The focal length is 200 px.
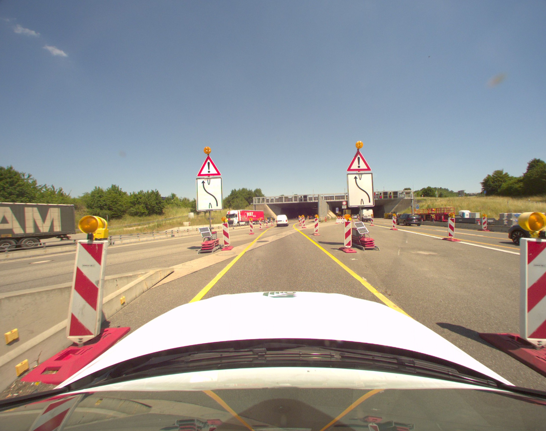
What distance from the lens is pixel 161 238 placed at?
20959 mm

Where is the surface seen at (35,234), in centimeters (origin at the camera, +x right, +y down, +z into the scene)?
(-2131, 179, 1804)

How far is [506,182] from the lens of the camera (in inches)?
2595

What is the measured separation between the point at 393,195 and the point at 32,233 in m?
75.6

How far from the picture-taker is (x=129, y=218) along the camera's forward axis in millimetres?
51854

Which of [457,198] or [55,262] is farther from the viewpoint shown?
[457,198]

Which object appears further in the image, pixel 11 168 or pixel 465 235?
pixel 11 168

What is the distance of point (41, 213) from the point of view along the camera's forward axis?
18488 millimetres

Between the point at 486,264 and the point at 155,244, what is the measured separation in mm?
17372

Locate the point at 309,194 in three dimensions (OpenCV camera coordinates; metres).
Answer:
(11.64, -6.92, 72.81)

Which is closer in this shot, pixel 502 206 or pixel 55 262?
pixel 55 262

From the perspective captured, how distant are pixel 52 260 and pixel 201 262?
9239 mm

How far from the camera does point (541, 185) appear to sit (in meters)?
51.9

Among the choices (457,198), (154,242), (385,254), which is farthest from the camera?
(457,198)

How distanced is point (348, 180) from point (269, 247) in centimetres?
490

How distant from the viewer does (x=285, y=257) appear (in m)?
7.37

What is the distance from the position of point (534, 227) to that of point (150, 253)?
17.8 m

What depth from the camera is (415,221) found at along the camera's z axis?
2568 cm

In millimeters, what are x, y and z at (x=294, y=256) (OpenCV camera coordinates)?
(632, 1512, 7430)

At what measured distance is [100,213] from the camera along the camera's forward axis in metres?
44.4

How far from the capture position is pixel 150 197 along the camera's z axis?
58784 mm

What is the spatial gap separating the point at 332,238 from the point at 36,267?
1404 cm

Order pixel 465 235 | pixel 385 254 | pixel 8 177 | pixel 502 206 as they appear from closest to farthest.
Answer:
pixel 385 254 < pixel 465 235 < pixel 8 177 < pixel 502 206
